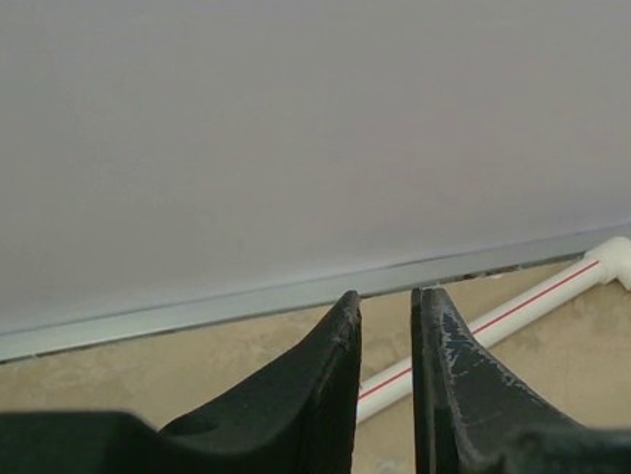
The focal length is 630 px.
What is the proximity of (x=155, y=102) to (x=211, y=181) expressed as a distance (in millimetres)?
79

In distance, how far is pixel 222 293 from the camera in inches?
22.20

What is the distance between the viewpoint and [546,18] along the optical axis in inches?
14.49

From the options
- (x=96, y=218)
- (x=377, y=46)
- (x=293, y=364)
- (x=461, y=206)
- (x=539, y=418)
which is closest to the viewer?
(x=539, y=418)

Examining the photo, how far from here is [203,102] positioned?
0.38m

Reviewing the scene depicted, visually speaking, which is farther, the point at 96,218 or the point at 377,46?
the point at 96,218

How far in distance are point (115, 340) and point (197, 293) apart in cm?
7.1

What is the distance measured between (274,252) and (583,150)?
26.6 cm

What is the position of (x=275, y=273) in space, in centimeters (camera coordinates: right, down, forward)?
(-3.1, 3.0, 55.4)

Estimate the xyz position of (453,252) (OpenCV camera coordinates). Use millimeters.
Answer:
(130, 15, 583)

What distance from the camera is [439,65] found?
15.28 inches

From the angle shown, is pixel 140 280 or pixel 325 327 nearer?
pixel 325 327

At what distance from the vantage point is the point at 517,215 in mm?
551

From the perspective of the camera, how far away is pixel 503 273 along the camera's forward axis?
1.874ft

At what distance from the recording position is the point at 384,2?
342 mm

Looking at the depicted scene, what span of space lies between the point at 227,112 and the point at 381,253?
22.2 centimetres

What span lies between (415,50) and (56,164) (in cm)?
22.6

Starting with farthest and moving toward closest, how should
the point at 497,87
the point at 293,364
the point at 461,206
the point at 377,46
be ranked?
the point at 461,206
the point at 497,87
the point at 377,46
the point at 293,364

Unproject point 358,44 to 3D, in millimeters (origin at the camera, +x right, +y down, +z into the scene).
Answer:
(25, -112, 364)

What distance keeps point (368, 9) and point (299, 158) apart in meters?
0.12

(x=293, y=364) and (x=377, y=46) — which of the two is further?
(x=377, y=46)

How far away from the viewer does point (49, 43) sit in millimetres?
337

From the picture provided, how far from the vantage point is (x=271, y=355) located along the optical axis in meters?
0.53
